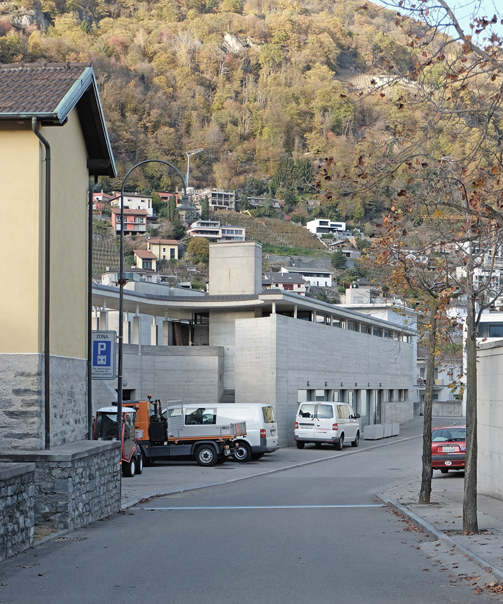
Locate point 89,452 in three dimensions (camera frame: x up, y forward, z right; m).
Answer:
(-2.51, 13.84, -2.70)

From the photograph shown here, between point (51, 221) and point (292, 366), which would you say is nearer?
point (51, 221)

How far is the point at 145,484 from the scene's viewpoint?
22906mm

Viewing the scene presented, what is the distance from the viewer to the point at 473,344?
41.6 feet

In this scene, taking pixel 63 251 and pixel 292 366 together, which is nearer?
pixel 63 251

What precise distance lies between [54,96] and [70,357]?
4.68 m

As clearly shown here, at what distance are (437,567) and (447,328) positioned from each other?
9.20 meters

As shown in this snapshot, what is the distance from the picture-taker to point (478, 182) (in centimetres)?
838

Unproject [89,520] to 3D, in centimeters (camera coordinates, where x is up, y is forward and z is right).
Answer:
(-370, 1400, -274)

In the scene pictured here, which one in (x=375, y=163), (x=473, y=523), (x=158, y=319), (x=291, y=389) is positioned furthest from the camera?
(x=158, y=319)

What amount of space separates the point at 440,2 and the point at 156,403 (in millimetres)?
23471

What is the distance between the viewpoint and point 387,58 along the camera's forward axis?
934cm

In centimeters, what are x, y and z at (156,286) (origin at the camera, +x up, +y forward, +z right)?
(108, 5709, -652)

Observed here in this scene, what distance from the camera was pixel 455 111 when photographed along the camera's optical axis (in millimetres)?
8336

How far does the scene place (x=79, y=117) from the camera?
16359 millimetres

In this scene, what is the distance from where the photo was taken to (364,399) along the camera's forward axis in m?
56.5

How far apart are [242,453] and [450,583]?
72.8 ft

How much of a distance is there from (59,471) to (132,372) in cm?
2736

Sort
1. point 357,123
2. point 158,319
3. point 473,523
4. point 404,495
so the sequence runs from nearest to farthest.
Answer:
1. point 473,523
2. point 404,495
3. point 357,123
4. point 158,319

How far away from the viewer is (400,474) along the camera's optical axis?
84.0ft

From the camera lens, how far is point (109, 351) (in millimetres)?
17328

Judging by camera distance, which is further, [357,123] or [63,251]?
[357,123]

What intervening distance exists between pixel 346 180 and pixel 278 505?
9.49 metres
